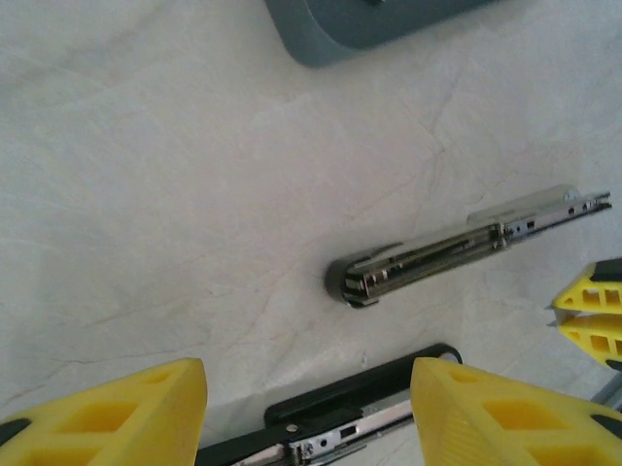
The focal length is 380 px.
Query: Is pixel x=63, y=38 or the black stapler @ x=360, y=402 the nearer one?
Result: Should be pixel x=63, y=38.
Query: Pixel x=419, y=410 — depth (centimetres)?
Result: Somewhere near 8.7cm.
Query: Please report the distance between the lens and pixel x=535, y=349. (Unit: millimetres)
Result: 336mm, roughly.
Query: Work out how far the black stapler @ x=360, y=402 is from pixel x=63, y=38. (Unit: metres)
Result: Approximately 0.239m.
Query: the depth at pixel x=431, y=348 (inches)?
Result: Pixel x=431, y=348 sits about 10.6in away.
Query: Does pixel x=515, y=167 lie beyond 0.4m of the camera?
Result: No.
